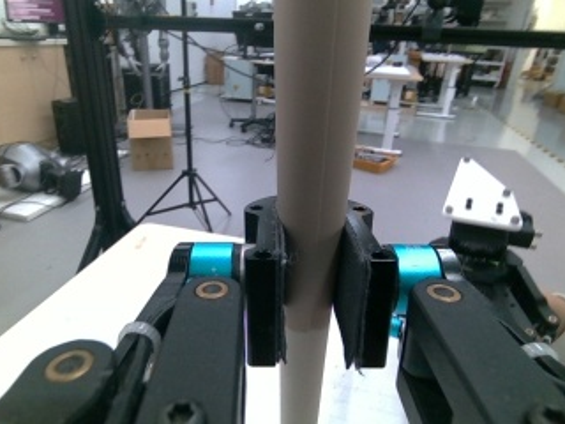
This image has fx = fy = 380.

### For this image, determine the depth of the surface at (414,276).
8 centimeters

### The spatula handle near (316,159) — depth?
8 centimeters

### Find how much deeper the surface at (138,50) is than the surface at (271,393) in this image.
291 centimeters

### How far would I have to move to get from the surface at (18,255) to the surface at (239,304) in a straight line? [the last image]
201 centimeters

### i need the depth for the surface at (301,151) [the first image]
8 centimeters

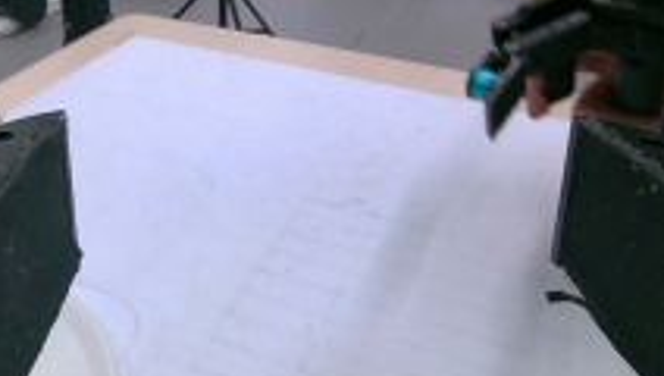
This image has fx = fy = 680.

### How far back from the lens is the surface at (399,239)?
43 centimeters

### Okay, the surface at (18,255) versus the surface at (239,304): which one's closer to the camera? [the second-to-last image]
The surface at (239,304)

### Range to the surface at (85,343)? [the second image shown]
32 centimeters

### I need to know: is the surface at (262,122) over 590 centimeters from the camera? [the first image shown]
No

